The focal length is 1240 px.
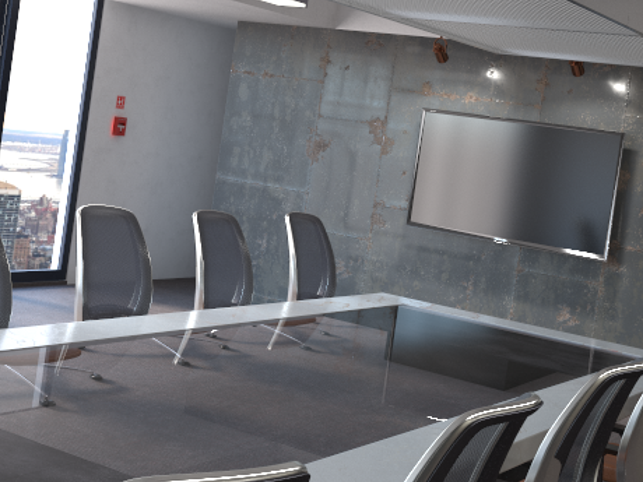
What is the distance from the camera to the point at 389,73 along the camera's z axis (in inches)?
405

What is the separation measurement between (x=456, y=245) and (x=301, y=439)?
6339 millimetres

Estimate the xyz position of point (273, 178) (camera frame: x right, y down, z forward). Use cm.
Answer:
(-42, -55, 1084)

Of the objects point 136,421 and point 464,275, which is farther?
point 464,275

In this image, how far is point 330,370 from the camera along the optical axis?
4.95 m

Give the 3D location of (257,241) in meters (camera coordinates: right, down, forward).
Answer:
(-0.56, 0.00, 10.93)

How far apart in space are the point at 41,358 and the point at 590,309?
5.97 meters

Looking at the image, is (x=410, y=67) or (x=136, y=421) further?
(x=410, y=67)

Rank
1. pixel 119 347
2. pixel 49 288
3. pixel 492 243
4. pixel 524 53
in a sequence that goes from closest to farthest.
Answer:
pixel 119 347 < pixel 524 53 < pixel 492 243 < pixel 49 288

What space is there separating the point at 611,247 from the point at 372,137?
215 cm

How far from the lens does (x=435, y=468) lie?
104 inches

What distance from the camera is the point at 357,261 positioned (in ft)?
34.3

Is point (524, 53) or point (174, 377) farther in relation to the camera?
point (524, 53)

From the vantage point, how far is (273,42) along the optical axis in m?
10.8

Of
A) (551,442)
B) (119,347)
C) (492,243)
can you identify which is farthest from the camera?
(492,243)

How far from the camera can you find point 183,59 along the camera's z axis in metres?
11.8

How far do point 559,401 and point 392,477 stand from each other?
1.66 metres

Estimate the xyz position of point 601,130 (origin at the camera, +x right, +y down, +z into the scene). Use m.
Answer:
(2.06, -0.82, 9.33)

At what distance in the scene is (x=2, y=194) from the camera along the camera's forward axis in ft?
32.9

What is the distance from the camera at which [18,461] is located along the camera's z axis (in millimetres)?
3136

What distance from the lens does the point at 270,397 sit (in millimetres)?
4316

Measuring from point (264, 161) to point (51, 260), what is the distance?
206 cm

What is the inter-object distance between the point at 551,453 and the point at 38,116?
7568 millimetres
